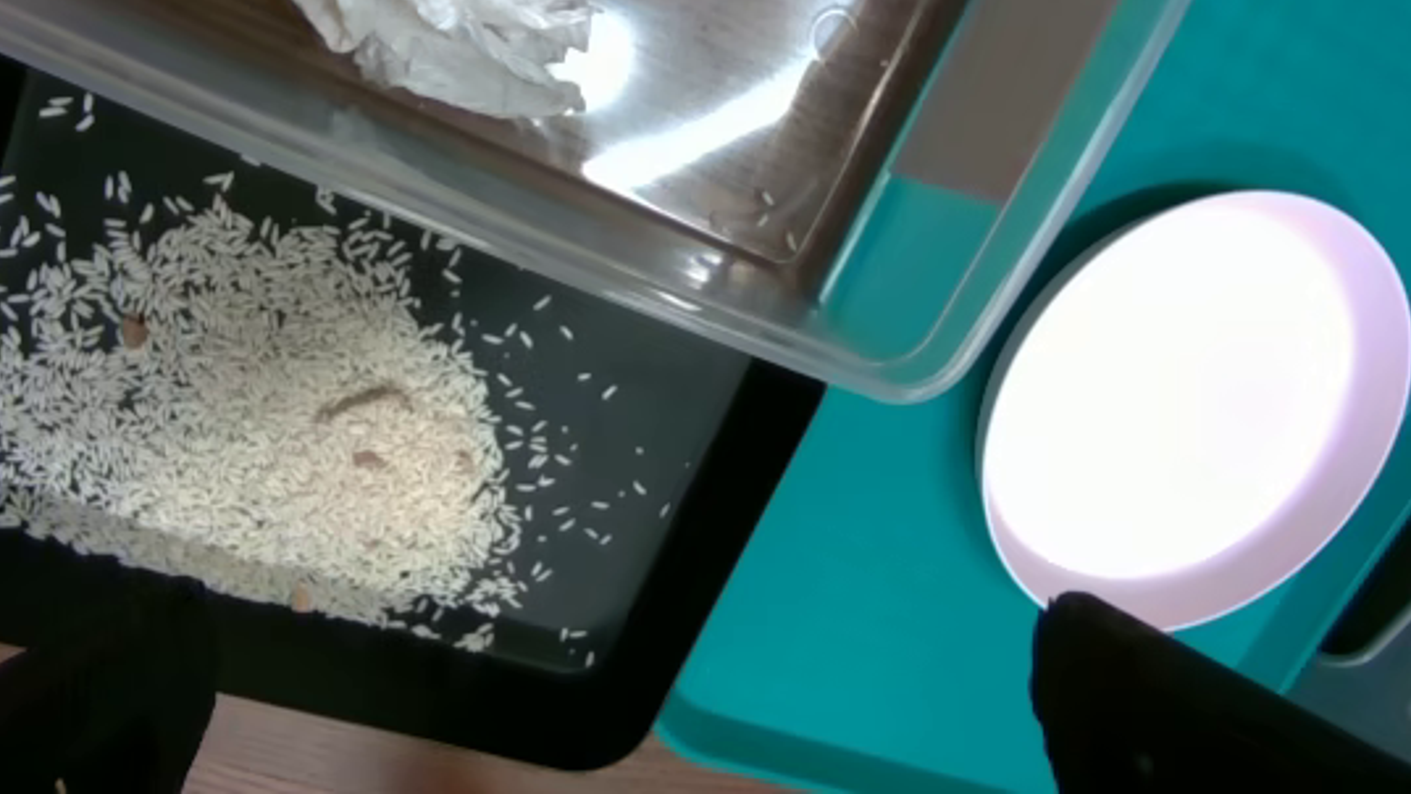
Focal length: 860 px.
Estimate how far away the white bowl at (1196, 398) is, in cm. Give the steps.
True span ≈ 18.7 cm
Edge pixels: (996, 542), (1396, 276)
Apparent span = √((1396 - 996)² + (542 - 276)²) = 480 px
Depth = focal length · true span / apparent span = 860 · 18.7 / 480 = 33.5 cm
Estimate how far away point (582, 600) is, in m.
0.332
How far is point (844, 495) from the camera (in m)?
0.339
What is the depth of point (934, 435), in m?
0.338
